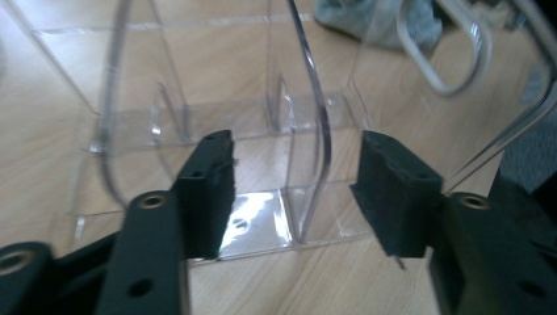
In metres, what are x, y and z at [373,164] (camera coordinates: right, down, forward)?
(0.033, 0.002, 0.098)

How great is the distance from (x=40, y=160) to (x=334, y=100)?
0.259 meters

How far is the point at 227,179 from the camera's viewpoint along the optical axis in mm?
96

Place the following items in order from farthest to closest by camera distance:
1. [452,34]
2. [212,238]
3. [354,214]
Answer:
1. [452,34]
2. [354,214]
3. [212,238]

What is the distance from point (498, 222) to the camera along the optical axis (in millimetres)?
66

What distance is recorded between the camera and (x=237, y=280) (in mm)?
189

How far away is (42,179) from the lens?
22.0 centimetres

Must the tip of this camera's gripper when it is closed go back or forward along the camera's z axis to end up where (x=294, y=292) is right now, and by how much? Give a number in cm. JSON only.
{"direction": "forward", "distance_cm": 7.9}

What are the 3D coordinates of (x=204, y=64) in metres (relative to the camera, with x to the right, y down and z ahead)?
(-0.078, -0.097, 0.297)

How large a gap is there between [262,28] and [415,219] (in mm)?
312

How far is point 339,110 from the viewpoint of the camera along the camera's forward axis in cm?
27.2

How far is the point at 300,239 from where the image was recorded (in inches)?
8.09

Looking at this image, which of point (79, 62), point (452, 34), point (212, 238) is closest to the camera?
point (212, 238)

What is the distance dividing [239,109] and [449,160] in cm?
19.2

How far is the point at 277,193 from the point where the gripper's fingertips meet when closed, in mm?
121

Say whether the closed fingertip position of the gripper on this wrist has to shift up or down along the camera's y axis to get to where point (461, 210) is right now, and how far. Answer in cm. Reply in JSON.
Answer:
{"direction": "down", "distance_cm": 1.8}

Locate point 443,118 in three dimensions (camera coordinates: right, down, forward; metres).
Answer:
(0.158, -0.037, 0.272)

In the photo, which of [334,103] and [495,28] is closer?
[334,103]

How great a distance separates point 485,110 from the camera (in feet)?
0.911

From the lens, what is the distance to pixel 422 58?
0.315m

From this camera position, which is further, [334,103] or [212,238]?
[334,103]

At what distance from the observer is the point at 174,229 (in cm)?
6.6

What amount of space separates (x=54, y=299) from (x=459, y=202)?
97 mm

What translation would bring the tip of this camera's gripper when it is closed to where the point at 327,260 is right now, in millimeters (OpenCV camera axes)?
(30, 77, 91)

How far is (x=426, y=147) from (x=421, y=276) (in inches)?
4.44

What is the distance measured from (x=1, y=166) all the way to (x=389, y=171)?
0.943 ft

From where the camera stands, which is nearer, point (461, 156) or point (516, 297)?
point (516, 297)
